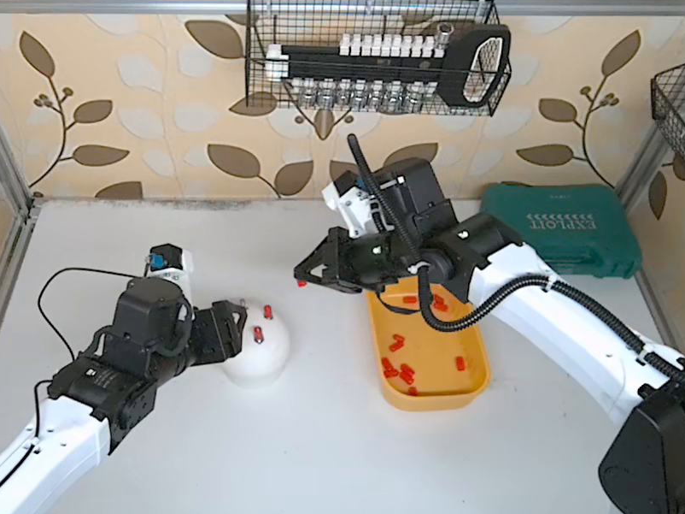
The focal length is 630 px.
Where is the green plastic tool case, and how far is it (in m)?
(577, 228), 1.119 m
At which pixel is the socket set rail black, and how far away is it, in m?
(467, 66), 0.855 m
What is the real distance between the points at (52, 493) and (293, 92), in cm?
60.0
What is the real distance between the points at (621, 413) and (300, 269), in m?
0.407
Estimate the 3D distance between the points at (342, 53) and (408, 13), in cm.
17.4
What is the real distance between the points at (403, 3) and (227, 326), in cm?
54.8
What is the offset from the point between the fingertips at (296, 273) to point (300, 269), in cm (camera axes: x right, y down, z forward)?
0.4, -0.5, -1.3
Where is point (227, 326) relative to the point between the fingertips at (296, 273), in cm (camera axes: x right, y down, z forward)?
-8.3, 6.1, -8.3
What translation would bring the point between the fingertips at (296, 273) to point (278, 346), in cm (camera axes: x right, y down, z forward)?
-2.5, 10.9, 10.3
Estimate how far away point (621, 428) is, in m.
0.505
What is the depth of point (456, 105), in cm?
90.4
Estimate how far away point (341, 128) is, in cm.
114.1
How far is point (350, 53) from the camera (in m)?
0.839
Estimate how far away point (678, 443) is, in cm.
47.6
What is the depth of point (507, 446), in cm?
89.2
